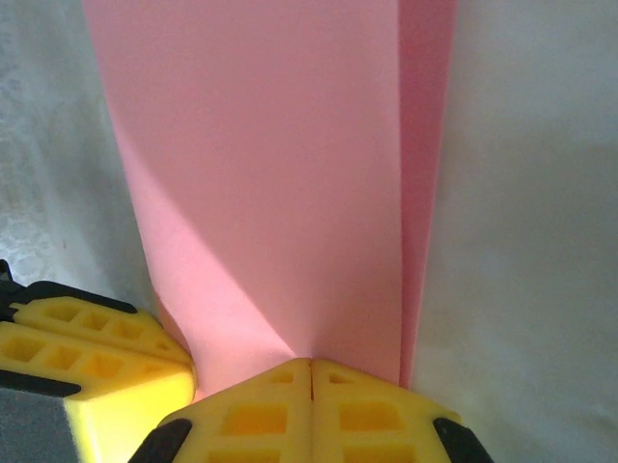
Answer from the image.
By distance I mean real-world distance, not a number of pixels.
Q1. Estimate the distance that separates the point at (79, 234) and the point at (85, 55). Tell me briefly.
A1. approx 9.0cm

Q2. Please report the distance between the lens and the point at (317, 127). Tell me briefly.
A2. About 7.6cm from the camera.

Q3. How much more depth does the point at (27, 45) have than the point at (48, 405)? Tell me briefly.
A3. Around 7.5cm deeper.

